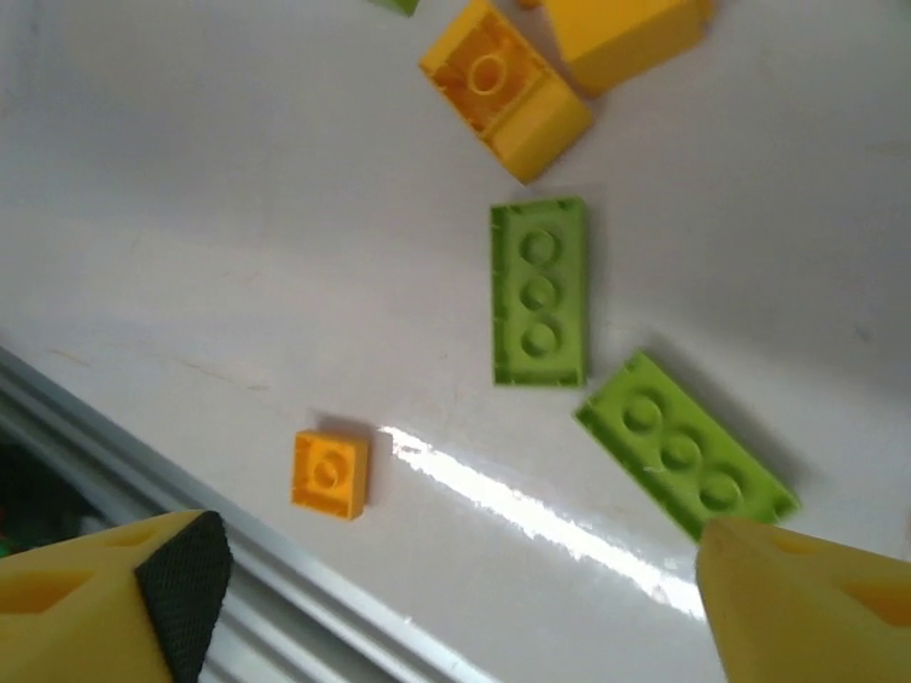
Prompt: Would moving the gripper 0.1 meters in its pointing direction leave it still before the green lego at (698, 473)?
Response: No

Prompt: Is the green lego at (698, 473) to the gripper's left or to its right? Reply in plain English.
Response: Relative to the gripper, the green lego at (698, 473) is on the right.

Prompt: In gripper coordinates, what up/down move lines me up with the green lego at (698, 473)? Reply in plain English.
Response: In the tool frame, the vertical correction needed to align with the green lego at (698, 473) is 0.042 meters down.

